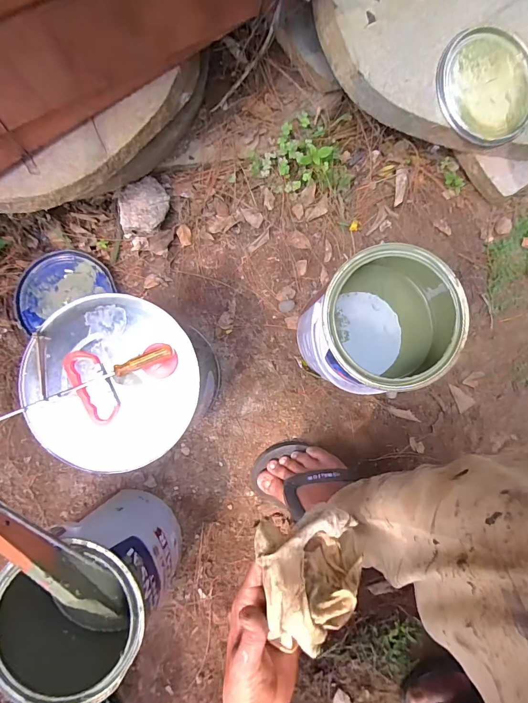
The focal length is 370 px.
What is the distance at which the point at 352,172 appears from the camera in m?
0.613

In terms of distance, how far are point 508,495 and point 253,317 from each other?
433 mm

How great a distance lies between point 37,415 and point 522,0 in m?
0.846

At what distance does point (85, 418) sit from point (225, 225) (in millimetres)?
372

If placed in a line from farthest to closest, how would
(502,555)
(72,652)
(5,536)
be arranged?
1. (72,652)
2. (5,536)
3. (502,555)

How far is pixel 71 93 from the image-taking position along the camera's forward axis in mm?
415

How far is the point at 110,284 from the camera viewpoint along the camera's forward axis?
58.7 cm

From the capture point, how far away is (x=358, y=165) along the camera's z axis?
61.1cm

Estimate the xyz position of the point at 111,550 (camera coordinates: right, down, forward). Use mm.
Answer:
(-162, 212, 389)

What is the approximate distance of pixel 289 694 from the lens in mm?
347

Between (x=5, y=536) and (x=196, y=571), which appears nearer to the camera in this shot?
(x=5, y=536)

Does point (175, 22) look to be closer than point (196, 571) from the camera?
Yes

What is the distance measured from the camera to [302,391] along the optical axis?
1.946 ft

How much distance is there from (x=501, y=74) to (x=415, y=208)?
0.198m

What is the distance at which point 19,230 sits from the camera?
0.580 m

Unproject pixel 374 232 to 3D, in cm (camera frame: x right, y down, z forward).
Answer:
(18.4, -20.0, 61.3)

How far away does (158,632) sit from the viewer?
0.571m

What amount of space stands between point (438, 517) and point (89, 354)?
14.26 inches

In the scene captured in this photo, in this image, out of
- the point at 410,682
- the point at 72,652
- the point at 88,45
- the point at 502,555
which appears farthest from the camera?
the point at 410,682

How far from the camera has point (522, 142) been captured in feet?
1.743

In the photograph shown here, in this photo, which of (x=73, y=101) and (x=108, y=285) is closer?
(x=73, y=101)

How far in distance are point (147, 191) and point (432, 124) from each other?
423 millimetres

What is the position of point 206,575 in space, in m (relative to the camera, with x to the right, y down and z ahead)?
(-0.089, 0.348, 0.566)
